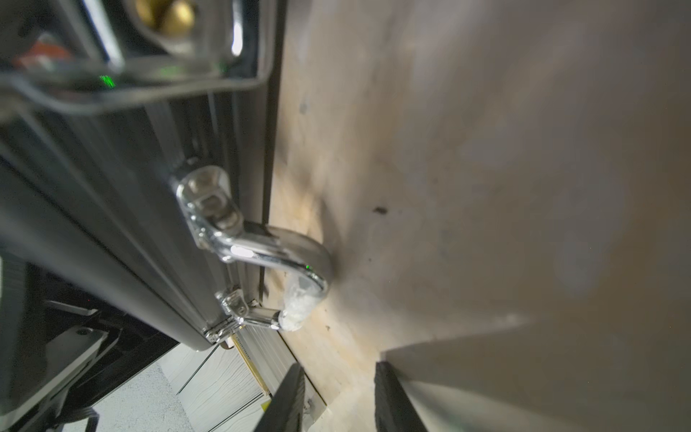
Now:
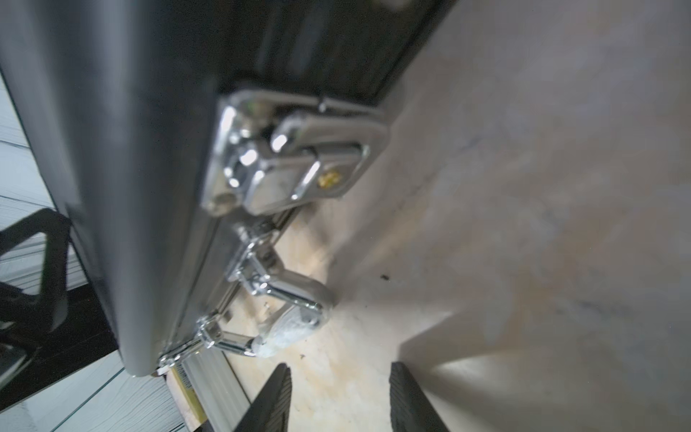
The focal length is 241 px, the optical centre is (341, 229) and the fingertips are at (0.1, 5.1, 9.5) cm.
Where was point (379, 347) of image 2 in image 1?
[395, 312]
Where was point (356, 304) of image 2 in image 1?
[359, 259]
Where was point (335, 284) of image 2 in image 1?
[331, 238]
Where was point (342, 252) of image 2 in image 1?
[328, 190]
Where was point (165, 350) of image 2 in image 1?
[206, 327]
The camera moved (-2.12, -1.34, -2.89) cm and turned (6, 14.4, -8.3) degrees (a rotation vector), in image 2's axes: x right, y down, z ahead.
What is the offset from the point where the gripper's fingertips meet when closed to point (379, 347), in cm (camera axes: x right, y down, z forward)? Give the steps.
Match in image 1: (395, 312)
Lens distortion: small
Without the rotation = (395, 312) rotated by (-6, -14.4, 8.3) degrees = (320, 342)
Disparity in x = 320 - 379 = -59 px
Pixels from centre = 320 - 341 = -21 px
Depth = (focal length · move right - pixels from centre · move ahead) / disparity = (241 · (-2.12) - (-21) · (-2.89)) / (-59) = (-510.92 - 60.69) / (-59) = -571.61 / (-59) = 9.7 cm
Right of the camera ≈ 1.5 cm
Down from the camera ≈ 4.4 cm
From the fingertips = (right, down, depth) - fingertips = (1.5, 4.4, 9.7) - (0.1, 5.1, 9.5) = (1.4, -0.7, 0.2) cm
Is that point where the fingertips would close? yes
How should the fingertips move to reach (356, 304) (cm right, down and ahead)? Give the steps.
Match in image 1: (359, 259)
Lens distortion: small
Without the rotation = (359, 259) rotated by (-6, -14.4, 8.3) degrees = (291, 284)
Disparity in x = 291 - 356 = -65 px
Pixels from centre = 291 - 341 = -50 px
Depth = (focal length · move right - pixels from centre · move ahead) / disparity = (241 · (-2.12) - (-50) · (-2.89)) / (-65) = (-510.92 - 144.5) / (-65) = -655.42 / (-65) = 10.1 cm
Right of the camera ≈ 0.6 cm
Down from the camera ≈ 2.9 cm
From the fingertips = (right, down, depth) - fingertips = (0.6, 2.9, 10.1) - (0.1, 5.1, 9.5) = (0.5, -2.2, 0.6) cm
Is that point where the fingertips would close? maybe
